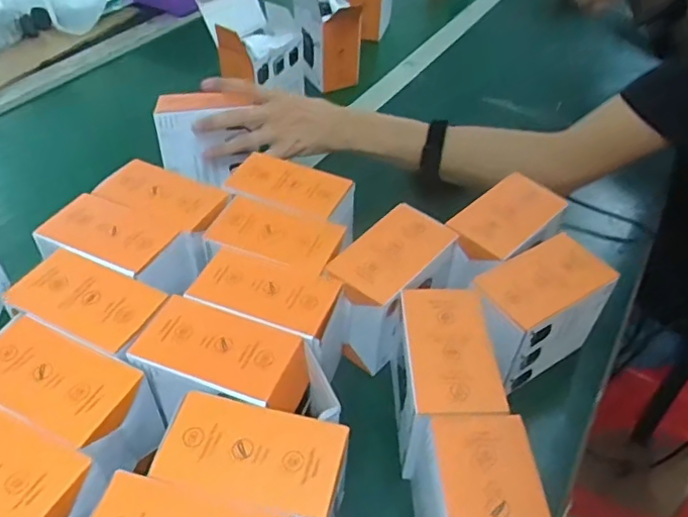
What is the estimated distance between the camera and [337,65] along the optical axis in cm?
87.8

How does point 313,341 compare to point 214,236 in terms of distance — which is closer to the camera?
point 313,341

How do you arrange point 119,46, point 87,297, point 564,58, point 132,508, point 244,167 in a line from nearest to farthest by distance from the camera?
point 132,508 < point 87,297 < point 244,167 < point 119,46 < point 564,58

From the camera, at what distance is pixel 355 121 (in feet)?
2.078

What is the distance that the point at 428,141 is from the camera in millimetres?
664

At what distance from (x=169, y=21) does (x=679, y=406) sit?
1093 millimetres

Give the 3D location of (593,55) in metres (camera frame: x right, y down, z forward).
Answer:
(0.474, -0.386, 1.093)

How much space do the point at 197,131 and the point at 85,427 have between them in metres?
0.374

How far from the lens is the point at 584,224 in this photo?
685 mm

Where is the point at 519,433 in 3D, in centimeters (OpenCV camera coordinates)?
(11.4, 11.4, 37.5)

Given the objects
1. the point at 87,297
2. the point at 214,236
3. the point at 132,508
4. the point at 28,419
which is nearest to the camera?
the point at 132,508

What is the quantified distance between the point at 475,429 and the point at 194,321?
0.700 feet

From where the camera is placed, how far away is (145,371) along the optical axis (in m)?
0.404

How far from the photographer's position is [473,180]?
63.0cm

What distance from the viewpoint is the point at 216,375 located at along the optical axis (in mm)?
398

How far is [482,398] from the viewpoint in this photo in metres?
0.391

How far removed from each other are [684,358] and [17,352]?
86.7cm

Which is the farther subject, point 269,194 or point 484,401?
point 269,194

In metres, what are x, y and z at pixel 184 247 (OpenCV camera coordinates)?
(-0.137, -0.009, 0.492)

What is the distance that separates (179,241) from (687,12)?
0.904 m

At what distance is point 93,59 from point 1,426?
0.760 meters

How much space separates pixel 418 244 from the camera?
502 millimetres

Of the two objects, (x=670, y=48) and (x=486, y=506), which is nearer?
(x=486, y=506)
